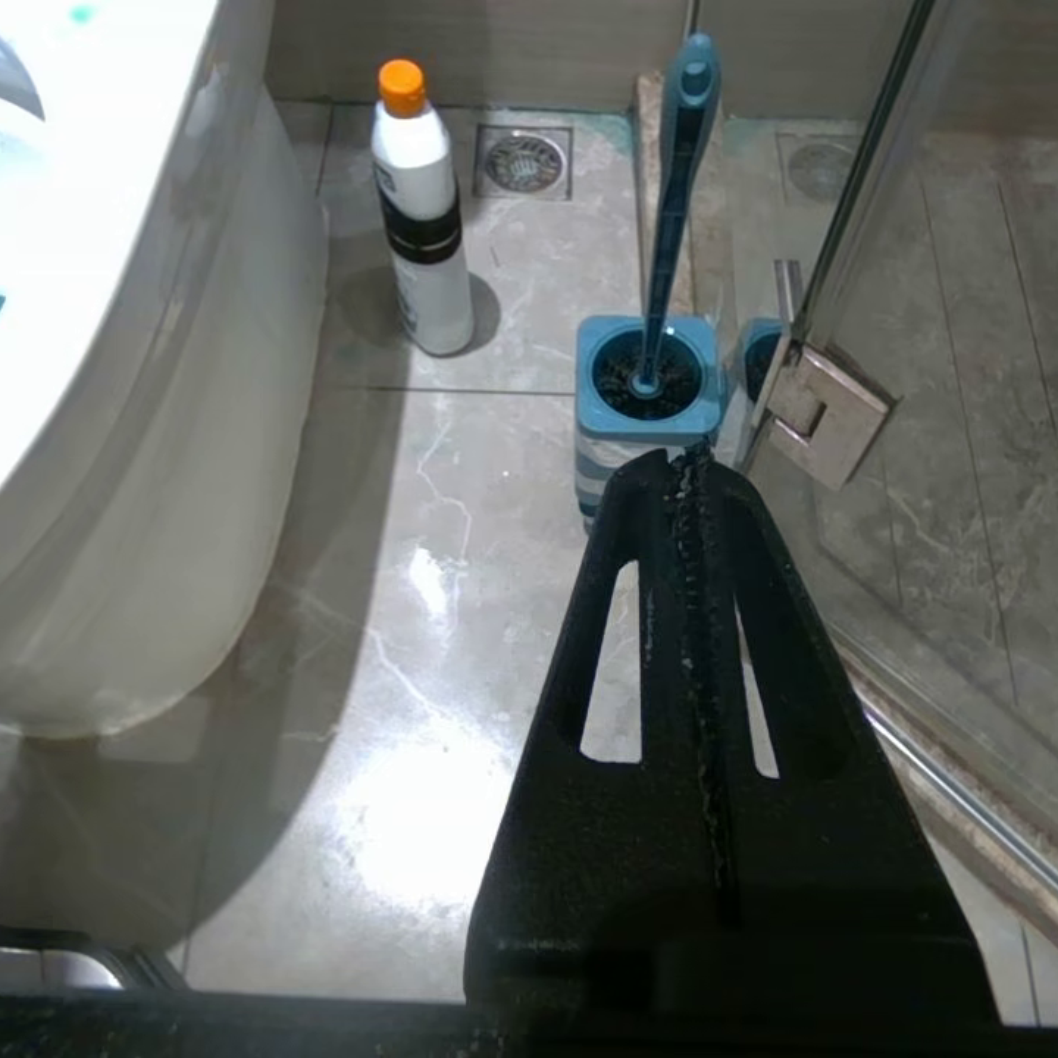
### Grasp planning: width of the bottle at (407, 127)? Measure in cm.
5.6 centimetres wide.

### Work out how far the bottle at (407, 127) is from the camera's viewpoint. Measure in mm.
I'd estimate 646 millimetres.

